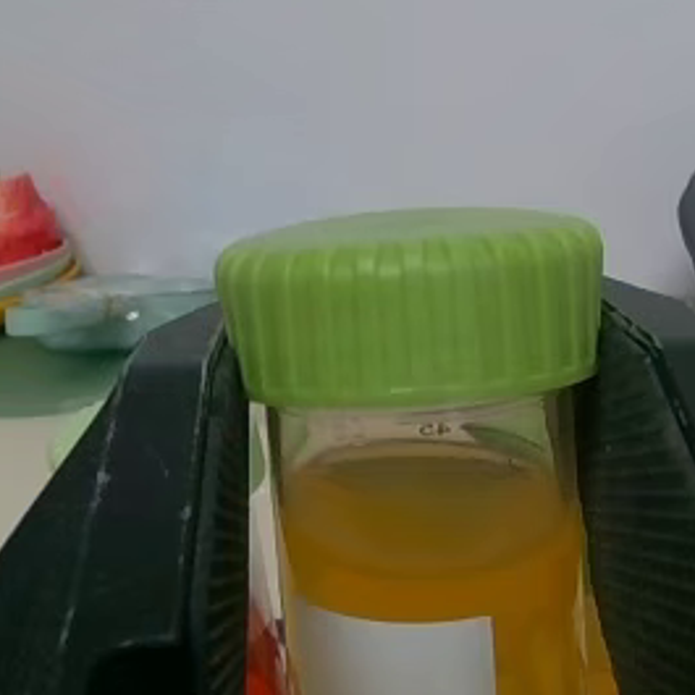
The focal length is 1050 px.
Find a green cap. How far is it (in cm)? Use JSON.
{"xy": [415, 308], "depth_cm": 7.6}
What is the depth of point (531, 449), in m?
0.084
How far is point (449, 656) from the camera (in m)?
0.086
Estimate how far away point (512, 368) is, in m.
0.078
